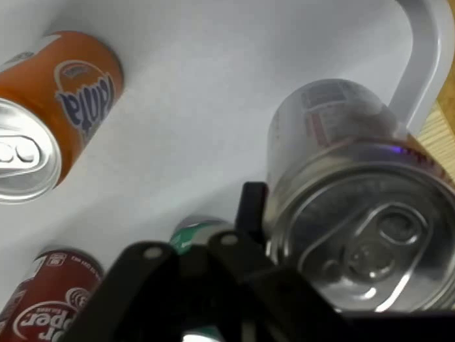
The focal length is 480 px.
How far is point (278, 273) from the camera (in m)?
0.099
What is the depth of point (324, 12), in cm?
28.2
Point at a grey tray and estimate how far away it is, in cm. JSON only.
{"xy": [190, 49], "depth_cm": 29.3}
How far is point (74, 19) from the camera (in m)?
0.285
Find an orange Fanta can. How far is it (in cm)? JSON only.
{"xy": [81, 79], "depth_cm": 24.4}
